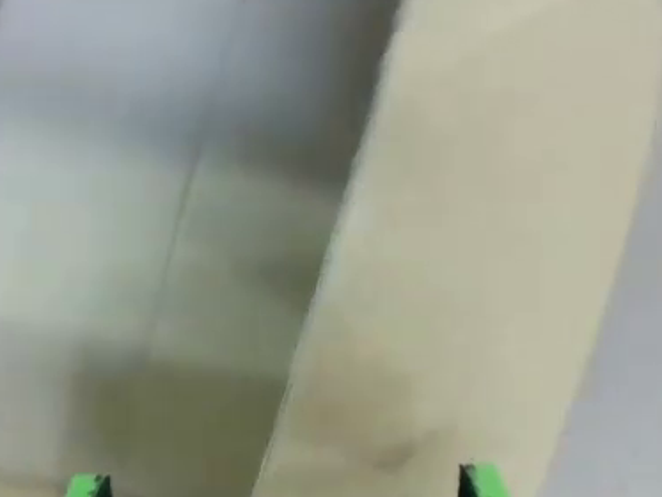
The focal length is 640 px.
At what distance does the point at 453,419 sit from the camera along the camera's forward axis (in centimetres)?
16.7

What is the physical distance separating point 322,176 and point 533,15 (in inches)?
5.47

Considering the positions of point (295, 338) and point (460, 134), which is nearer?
point (460, 134)

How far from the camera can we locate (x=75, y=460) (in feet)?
0.841

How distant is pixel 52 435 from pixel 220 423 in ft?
0.248

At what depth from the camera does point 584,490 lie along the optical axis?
361 mm

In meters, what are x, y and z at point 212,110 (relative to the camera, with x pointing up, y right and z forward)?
(0.057, -0.048, 0.257)

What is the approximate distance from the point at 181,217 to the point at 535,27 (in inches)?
6.36

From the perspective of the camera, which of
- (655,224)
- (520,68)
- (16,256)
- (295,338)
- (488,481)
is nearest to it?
(488,481)

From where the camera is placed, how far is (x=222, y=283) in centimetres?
26.8

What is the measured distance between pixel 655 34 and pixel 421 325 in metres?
0.131

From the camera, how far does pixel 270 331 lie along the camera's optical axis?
0.277m

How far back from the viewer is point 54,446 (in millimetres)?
252

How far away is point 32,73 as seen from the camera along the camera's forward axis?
231 mm

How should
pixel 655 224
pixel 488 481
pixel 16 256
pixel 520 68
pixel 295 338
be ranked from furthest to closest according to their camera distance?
pixel 655 224 > pixel 295 338 > pixel 16 256 > pixel 520 68 > pixel 488 481

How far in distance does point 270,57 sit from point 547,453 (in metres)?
0.187

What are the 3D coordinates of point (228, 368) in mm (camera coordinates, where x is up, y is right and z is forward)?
(-52, -44, 273)

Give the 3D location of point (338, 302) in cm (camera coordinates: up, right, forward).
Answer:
(-1.1, 0.2, 13.4)

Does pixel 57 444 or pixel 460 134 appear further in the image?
pixel 57 444

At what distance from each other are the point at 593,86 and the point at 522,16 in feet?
0.125

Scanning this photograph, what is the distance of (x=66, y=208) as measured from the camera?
24.3cm

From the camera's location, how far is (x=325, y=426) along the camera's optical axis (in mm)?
140

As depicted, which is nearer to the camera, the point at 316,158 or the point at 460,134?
the point at 460,134
